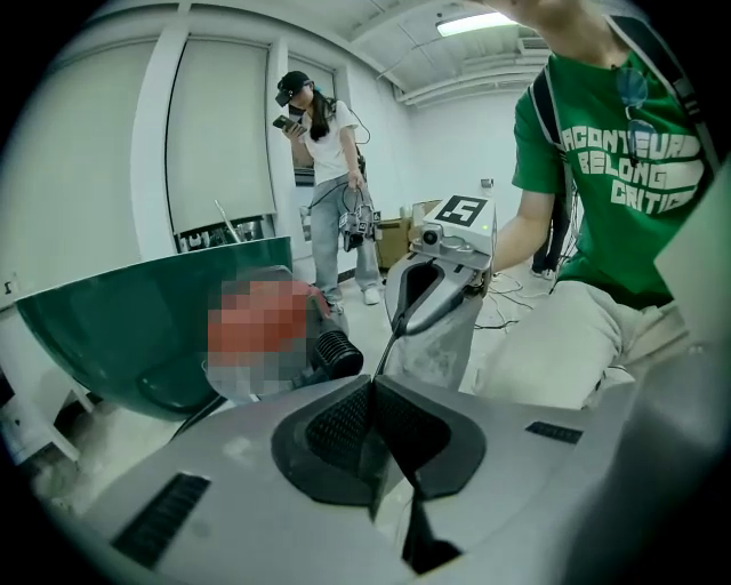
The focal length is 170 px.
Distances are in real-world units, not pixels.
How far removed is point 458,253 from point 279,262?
716 mm

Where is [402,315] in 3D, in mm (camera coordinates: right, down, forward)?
(33, 23, 163)

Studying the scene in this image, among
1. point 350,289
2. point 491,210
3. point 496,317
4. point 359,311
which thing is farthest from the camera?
point 350,289

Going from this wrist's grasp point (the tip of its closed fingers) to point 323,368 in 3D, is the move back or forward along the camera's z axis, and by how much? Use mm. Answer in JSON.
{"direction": "forward", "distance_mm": 85}

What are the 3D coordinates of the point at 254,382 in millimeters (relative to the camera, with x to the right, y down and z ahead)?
(-164, 129, 205)

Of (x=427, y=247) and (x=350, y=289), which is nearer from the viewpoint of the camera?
(x=427, y=247)

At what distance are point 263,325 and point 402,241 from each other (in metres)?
1.45

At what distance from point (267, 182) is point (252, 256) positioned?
3.381ft

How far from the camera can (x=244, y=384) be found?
20.1 centimetres

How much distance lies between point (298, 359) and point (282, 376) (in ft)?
0.12

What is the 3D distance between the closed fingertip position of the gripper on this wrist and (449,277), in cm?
12.6

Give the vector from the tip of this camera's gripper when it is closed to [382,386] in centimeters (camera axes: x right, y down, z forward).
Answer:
(0.0, 0.3, -1.4)

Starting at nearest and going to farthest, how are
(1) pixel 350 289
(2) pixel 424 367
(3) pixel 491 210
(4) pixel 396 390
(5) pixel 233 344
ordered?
(4) pixel 396 390 → (2) pixel 424 367 → (3) pixel 491 210 → (5) pixel 233 344 → (1) pixel 350 289

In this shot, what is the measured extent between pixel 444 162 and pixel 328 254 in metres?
2.45

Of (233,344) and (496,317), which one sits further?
(496,317)

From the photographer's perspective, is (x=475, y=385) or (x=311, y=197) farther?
(x=311, y=197)

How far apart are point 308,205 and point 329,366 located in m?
1.80

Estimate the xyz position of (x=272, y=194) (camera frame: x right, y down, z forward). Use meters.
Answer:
(-0.788, -0.801, 1.200)

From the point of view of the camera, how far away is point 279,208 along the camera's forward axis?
1244 mm

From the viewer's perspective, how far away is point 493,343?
25.91 inches

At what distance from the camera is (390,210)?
2.13m

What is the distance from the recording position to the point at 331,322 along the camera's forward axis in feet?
0.84

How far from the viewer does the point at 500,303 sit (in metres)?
0.95

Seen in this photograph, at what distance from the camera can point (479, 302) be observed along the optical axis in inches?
6.80

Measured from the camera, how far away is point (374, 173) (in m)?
1.77

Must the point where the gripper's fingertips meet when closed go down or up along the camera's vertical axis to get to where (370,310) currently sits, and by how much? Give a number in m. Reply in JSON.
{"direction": "down", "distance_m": 0.062}

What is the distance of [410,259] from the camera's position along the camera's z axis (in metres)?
0.22
